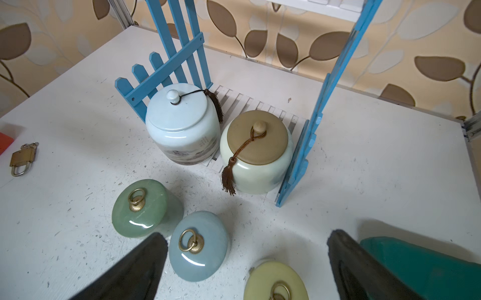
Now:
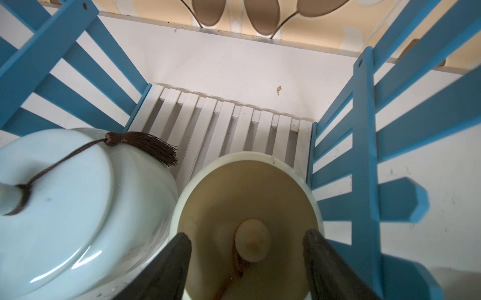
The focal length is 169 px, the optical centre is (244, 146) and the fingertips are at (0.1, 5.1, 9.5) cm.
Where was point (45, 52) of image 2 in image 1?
[183, 55]
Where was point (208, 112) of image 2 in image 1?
[243, 102]
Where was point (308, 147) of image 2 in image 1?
[300, 132]
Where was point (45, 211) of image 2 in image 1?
[184, 106]
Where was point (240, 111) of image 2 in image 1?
[262, 106]
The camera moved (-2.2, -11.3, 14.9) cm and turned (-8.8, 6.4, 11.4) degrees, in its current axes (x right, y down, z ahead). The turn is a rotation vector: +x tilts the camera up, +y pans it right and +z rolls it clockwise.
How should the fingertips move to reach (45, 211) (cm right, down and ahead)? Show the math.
In image 1: (184, 106)
Lens distortion: small, but non-square pixels can throw off triangulation
Depth ≈ 10.2 cm
Right of the camera ≈ -12.1 cm
Down from the camera ≈ 3.7 cm
From the fingertips = (right, down, depth) - fingertips = (-12.1, 3.7, 10.2) - (0.1, 5.1, 9.5) = (-12.2, -1.4, 0.7) cm
Would the fingertips close on that exact spot? no
